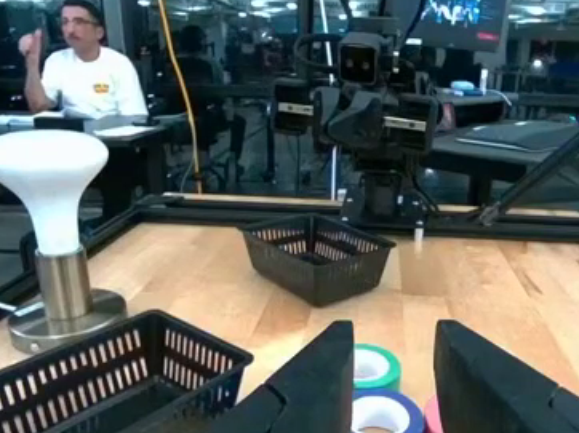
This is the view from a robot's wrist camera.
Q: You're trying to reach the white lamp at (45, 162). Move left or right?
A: Going by the photo, left.
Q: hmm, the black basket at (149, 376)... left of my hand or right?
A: Going by the photo, left.
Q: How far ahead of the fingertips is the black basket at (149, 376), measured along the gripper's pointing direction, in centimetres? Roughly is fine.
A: 25 centimetres.
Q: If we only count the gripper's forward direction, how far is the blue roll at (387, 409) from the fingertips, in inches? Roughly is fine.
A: 8 inches along the approach axis.
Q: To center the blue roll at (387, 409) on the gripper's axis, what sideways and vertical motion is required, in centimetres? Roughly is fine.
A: To line the gripper up with the blue roll at (387, 409) in its own frame, it should move 2 centimetres right and 17 centimetres down.
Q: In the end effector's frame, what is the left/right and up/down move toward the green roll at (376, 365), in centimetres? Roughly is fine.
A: To line the gripper up with the green roll at (376, 365) in its own frame, it should move 1 centimetre right and 16 centimetres down.
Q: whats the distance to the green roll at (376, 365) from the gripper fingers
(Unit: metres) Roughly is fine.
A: The fingertips are 0.29 metres from the green roll at (376, 365).
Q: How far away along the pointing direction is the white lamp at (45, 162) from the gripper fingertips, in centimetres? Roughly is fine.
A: Roughly 30 centimetres.
